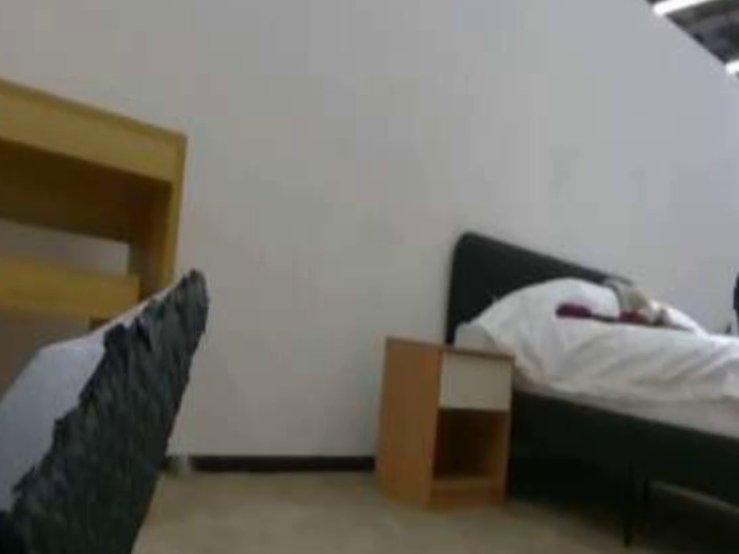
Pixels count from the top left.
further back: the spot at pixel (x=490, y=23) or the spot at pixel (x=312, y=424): spot at pixel (x=490, y=23)
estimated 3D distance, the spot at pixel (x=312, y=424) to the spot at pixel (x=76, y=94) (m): 1.1
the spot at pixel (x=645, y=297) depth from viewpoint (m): 2.8
